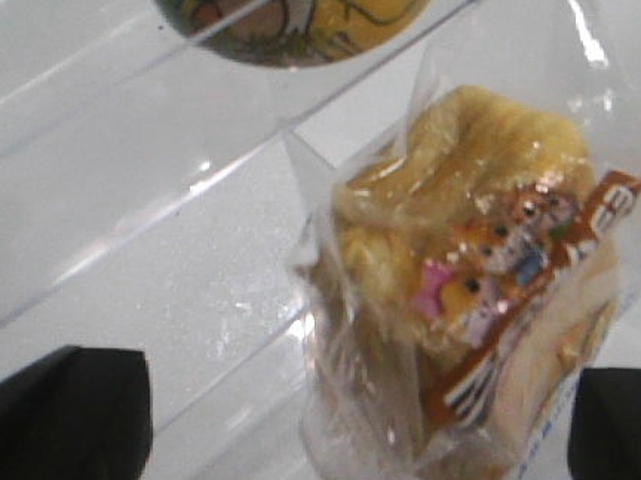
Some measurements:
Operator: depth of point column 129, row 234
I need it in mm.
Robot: 369
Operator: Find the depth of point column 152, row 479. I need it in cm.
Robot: 30.4
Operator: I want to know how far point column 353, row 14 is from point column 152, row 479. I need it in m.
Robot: 0.225
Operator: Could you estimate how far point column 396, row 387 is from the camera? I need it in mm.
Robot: 141
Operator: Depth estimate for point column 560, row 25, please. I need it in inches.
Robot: 16.6
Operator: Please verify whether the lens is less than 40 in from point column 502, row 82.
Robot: yes
